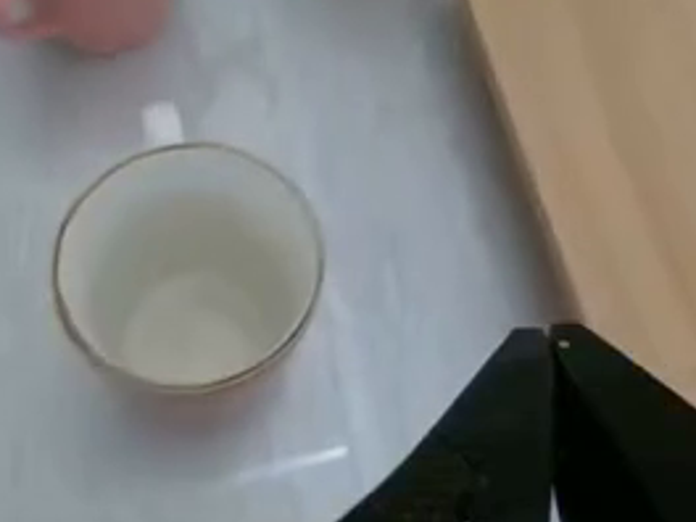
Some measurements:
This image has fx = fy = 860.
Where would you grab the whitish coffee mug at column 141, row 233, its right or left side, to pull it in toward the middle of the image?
Right
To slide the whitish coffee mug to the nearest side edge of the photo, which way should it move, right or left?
Left
